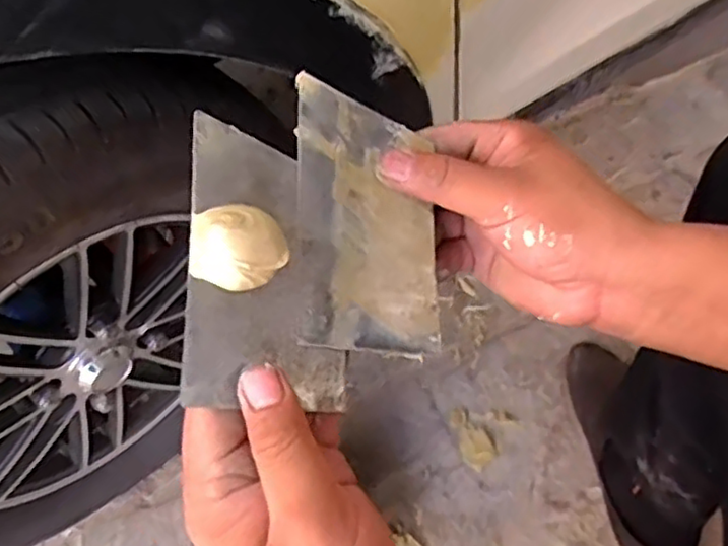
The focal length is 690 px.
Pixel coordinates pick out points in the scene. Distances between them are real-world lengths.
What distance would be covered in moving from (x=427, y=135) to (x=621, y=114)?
0.812m

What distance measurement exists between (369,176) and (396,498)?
595 millimetres

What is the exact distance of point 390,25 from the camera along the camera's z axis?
1.534 feet

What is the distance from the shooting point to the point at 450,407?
0.889 meters

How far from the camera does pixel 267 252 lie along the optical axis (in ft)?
0.939

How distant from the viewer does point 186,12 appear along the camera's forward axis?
364 mm

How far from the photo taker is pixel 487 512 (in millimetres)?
828

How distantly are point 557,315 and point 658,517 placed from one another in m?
0.481

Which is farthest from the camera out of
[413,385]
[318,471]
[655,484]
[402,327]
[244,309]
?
[413,385]

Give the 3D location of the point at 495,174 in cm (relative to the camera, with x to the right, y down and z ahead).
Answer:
(6.4, -4.8, 33.3)

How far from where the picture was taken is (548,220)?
1.058ft

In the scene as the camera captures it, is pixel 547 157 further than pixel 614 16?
No

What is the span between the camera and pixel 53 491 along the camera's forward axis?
73.2cm

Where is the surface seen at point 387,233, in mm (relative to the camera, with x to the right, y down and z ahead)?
(12, -19, 343)

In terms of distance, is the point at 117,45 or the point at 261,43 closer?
the point at 117,45

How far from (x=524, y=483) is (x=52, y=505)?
535 mm

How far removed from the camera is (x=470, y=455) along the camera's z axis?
33.71 inches

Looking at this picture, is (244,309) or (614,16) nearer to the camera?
(244,309)

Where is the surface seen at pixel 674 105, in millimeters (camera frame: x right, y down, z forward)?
(487, -263, 1077)

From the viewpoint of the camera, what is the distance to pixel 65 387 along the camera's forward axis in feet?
2.090

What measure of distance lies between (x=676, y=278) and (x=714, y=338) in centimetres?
4.4

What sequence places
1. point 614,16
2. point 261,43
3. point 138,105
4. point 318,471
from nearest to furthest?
point 318,471, point 261,43, point 138,105, point 614,16
